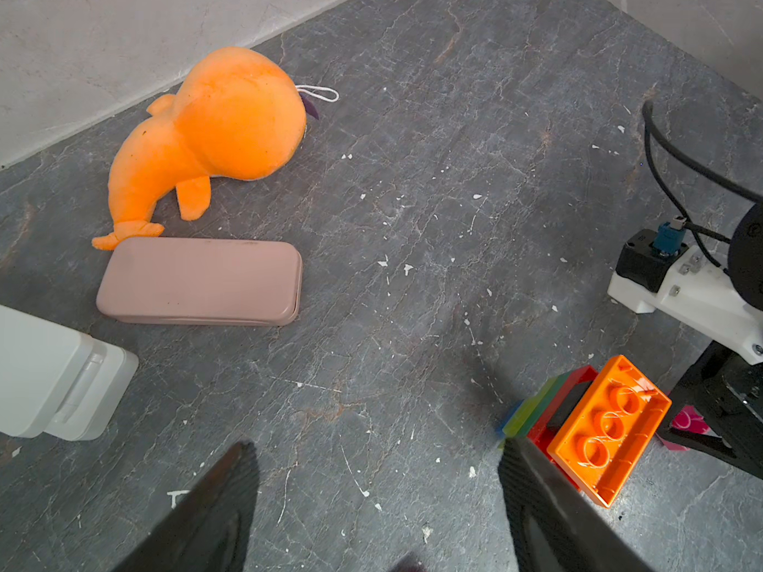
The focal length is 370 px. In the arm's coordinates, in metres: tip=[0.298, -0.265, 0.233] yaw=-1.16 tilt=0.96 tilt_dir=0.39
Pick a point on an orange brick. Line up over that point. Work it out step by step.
Orange brick: pixel (607, 430)
Going straight down, the gripper lands at: (371, 467)
Gap right in the picture ≈ 0.117 m
Gap up in the picture ≈ 0.014 m
Picture right, in the arm's axes = (cos(yaw), sin(yaw)) = (cos(-1.16), sin(-1.16)) = (0.399, -0.917)
Picture up, in the arm's axes = (-sin(yaw), cos(yaw)) = (0.917, 0.399)
Move = gap right * picture right + gap up * picture up = 0.117 * (0.399, -0.917) + 0.014 * (0.917, 0.399) = (0.060, -0.102) m
Goal = tip + move = (0.298, -0.265) + (0.060, -0.102) = (0.358, -0.367) m
Length of the move = sqrt(0.060^2 + (-0.102)^2) = 0.118 m
Lined up to begin with (within 0.02 m)? 0.118 >= 0.02, so no
